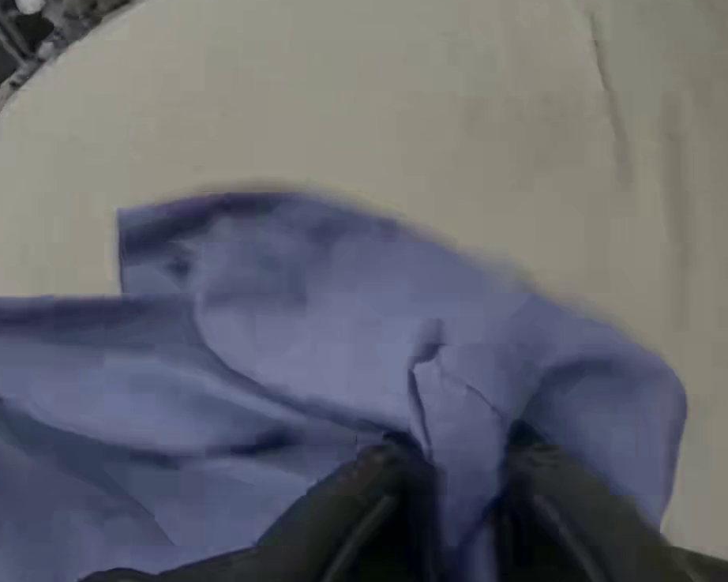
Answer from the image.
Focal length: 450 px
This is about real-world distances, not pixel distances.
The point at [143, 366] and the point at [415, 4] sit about 44 cm from each other.
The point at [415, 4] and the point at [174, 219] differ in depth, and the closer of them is the point at [174, 219].
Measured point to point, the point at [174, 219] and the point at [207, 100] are 22 cm apart.
